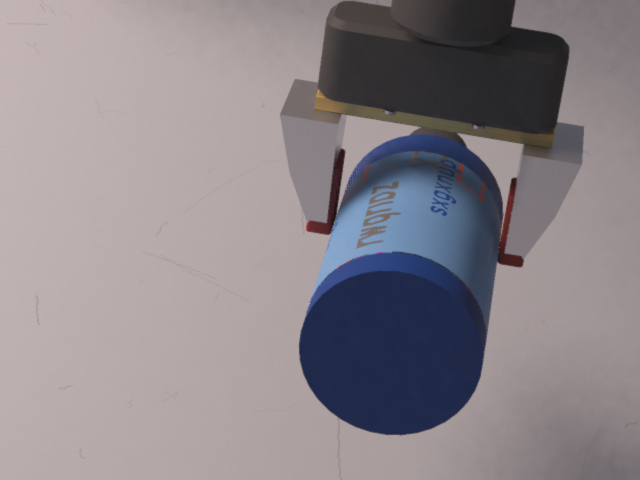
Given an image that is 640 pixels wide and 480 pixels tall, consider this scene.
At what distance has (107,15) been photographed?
1.079m

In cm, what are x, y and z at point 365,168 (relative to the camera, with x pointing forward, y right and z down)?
(84.0, 1.8, -2.8)

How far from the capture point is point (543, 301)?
3.364 feet

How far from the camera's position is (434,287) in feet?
2.412

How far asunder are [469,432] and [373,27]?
0.233 meters

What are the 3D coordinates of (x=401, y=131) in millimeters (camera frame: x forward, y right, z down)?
(1088, 42, -56)

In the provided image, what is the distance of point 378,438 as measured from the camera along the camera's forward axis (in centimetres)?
92.1

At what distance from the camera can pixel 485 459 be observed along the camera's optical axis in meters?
0.933

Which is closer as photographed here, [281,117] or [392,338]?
[392,338]

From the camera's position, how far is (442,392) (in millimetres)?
752

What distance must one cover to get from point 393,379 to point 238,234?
250mm

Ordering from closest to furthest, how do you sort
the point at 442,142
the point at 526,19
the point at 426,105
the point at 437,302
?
the point at 437,302
the point at 426,105
the point at 442,142
the point at 526,19

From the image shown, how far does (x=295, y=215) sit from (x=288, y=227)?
1.0 cm

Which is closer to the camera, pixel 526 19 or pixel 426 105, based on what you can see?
pixel 426 105

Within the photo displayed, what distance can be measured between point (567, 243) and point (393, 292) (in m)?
0.342

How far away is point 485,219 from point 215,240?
7.95 inches

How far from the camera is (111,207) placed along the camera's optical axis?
97.4cm

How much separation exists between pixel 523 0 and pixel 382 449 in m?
0.389

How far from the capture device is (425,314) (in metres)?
0.740

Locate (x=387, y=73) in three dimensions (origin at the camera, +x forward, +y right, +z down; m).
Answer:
(0.788, 0.025, -0.062)

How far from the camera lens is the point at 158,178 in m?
0.999

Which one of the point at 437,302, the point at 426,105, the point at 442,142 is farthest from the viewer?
the point at 442,142
